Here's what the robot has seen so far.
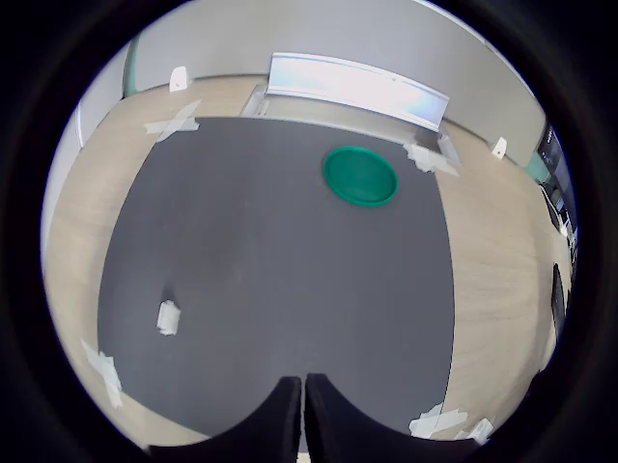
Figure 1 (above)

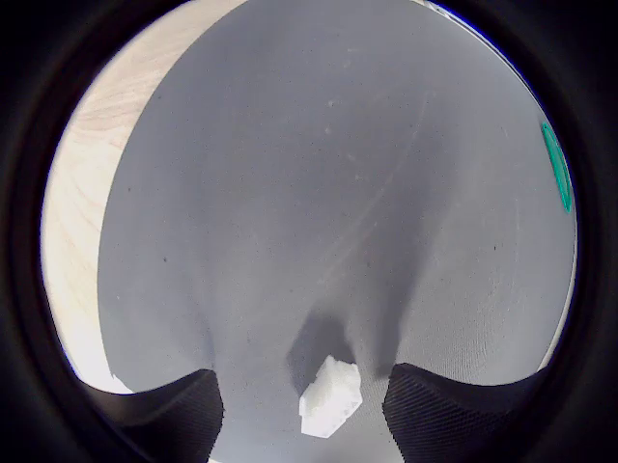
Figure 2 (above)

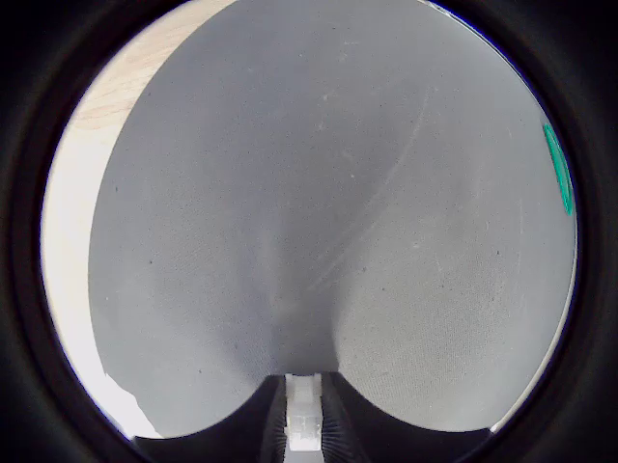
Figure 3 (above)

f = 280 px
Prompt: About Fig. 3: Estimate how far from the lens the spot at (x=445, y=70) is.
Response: Seen from the camera, the spot at (x=445, y=70) lies at a depth of 0.075 m.

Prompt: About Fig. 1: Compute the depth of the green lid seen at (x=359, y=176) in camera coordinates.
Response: The scene depth at the green lid seen at (x=359, y=176) is 0.302 m.

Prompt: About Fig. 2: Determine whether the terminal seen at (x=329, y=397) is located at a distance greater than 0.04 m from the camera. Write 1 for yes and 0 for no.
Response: 1

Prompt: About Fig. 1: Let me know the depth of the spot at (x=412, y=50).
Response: The spot at (x=412, y=50) is at a depth of 0.282 m.

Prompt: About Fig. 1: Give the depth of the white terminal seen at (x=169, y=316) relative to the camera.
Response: Seen from the camera, the white terminal seen at (x=169, y=316) lies at a depth of 0.189 m.

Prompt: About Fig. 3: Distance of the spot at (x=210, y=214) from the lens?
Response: The distance between the lens and the spot at (x=210, y=214) is 0.076 m.

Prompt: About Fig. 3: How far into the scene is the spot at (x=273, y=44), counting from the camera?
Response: Seen from the camera, the spot at (x=273, y=44) lies at a depth of 0.073 m.

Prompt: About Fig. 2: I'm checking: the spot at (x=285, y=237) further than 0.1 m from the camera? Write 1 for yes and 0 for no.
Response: 0

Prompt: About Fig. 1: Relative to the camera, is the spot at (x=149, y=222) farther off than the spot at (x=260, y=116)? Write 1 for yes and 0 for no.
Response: 0

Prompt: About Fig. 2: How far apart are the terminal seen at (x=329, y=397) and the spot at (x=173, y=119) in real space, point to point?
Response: As the crow flies, the terminal seen at (x=329, y=397) to the spot at (x=173, y=119) is 0.112 m.

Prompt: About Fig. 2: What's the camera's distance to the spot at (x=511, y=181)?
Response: Relative to the camera, the spot at (x=511, y=181) sits at a depth of 0.084 m.

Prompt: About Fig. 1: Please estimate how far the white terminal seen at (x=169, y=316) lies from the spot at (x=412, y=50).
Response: Taking depth into account, the white terminal seen at (x=169, y=316) and the spot at (x=412, y=50) are 0.480 m apart.

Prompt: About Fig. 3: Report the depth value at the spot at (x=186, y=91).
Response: The photo places the spot at (x=186, y=91) at a depth of 0.073 m.

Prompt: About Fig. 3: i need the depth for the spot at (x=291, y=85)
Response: The spot at (x=291, y=85) sits 0.074 m from the camera.

